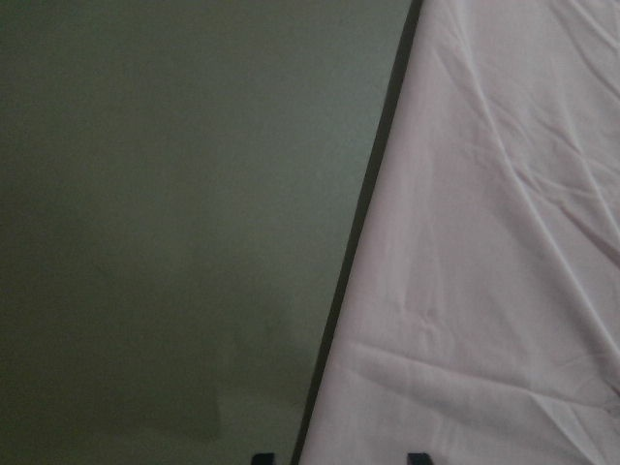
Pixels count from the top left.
Input: Of the spot at pixel (207, 190) and the spot at pixel (544, 348), which sits deeper in the scene?
Output: spot at pixel (544, 348)
Input: Distance from the spot at pixel (543, 79) to the spot at pixel (544, 348), in centimeters? Number only.
Output: 16.0
Input: the spot at pixel (4, 166) or the spot at pixel (604, 138) nearer to camera
Output: spot at pixel (4, 166)
